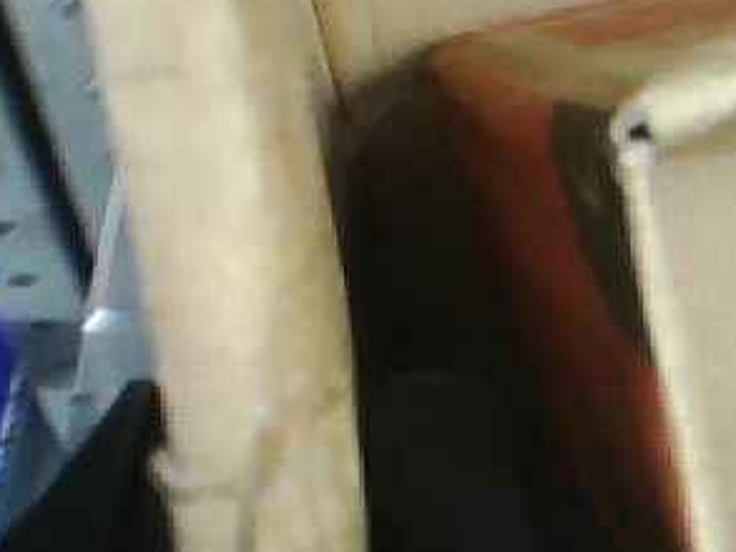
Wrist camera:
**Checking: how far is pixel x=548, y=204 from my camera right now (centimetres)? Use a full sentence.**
The depth of pixel x=548, y=204 is 11.7 centimetres.

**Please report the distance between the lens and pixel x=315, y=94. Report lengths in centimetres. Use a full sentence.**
In this image, the depth of pixel x=315, y=94 is roughly 21.3 centimetres.

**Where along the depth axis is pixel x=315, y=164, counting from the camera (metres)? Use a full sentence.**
Seen from the camera, pixel x=315, y=164 lies at a depth of 0.075 metres.

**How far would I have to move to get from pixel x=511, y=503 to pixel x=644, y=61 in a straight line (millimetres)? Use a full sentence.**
The straight-line distance between pixel x=511, y=503 and pixel x=644, y=61 is 41 millimetres.

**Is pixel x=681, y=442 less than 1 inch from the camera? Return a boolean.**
false

